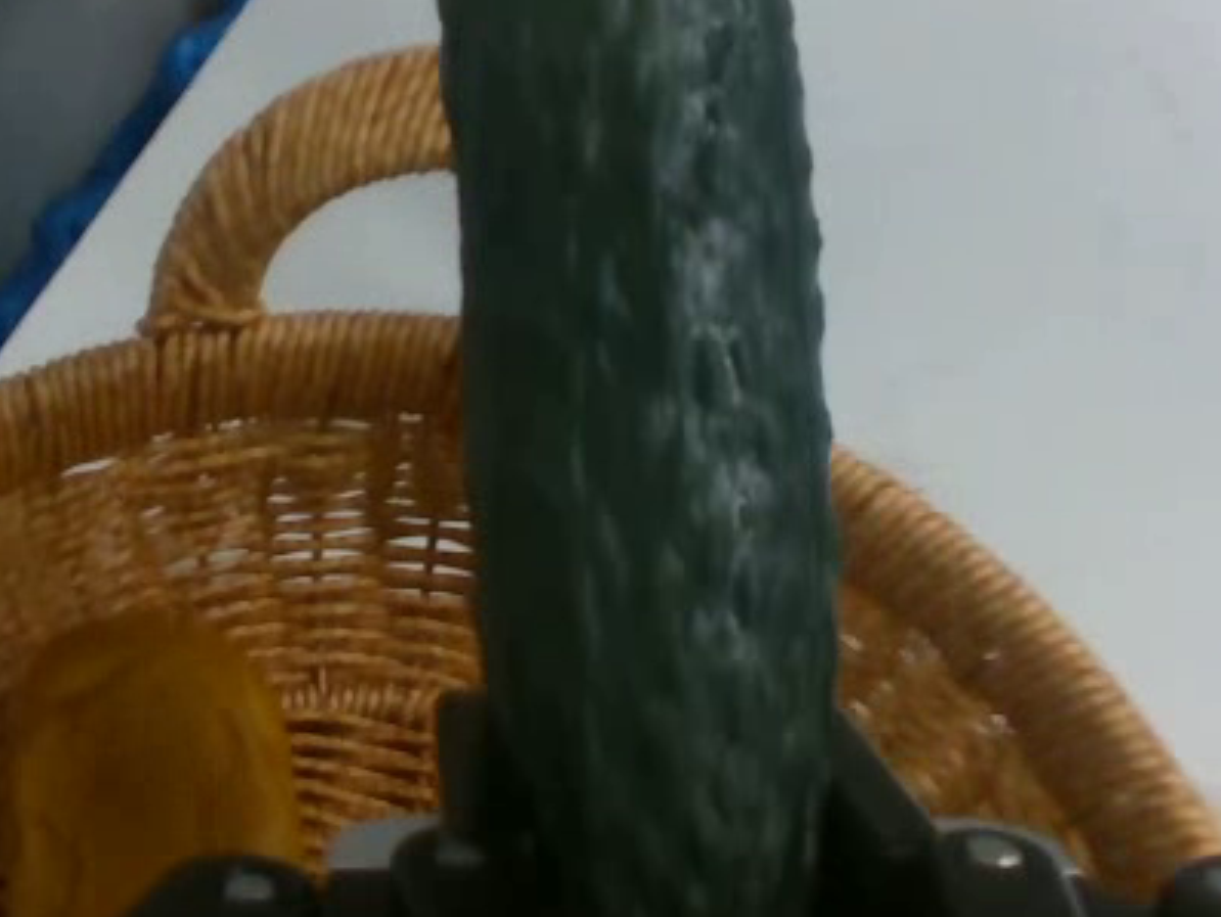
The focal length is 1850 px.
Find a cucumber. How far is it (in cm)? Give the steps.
Pixel: (633, 406)
Opposite edges: (469, 401), (821, 375)
Apparent size = sqrt((821 - 469)**2 + (401 - 375)**2) = 353 px
True size ~ 2.7 cm
Distance = focal length * true size / apparent size = 1850 * 2.7 / 353 = 14.2 cm
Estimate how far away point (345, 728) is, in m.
0.348
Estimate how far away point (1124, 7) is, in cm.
47.0
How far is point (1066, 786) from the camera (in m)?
0.291
